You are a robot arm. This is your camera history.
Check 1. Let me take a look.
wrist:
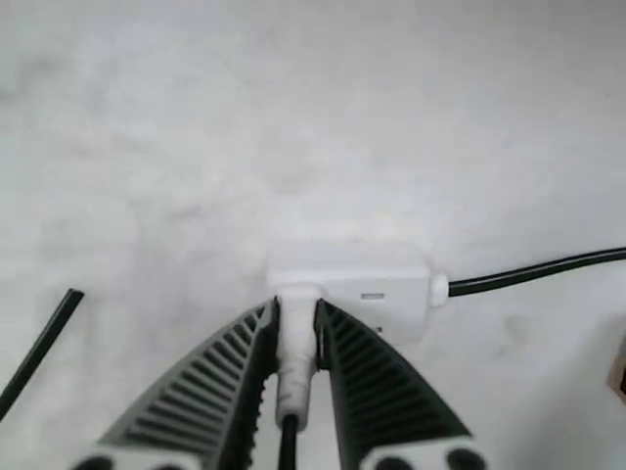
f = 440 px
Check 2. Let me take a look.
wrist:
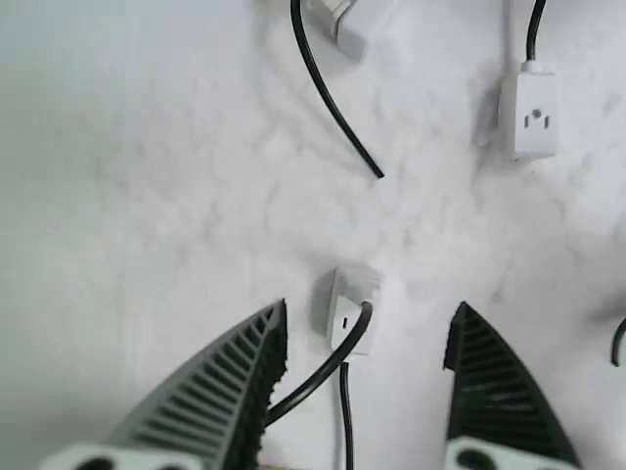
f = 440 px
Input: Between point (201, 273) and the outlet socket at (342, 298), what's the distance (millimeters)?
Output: 84 millimetres
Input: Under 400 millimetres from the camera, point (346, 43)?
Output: yes
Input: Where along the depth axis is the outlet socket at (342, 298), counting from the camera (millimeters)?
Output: 262 millimetres
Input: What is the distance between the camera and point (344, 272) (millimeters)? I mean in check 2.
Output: 262 millimetres
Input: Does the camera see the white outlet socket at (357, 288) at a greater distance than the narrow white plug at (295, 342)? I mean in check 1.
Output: yes
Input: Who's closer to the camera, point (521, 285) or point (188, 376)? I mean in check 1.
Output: point (188, 376)
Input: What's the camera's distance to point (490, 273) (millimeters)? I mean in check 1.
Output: 157 millimetres
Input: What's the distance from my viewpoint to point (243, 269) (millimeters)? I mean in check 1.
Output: 148 millimetres
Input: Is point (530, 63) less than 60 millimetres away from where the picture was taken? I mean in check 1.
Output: no
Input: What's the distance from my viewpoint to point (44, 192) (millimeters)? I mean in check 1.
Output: 134 millimetres
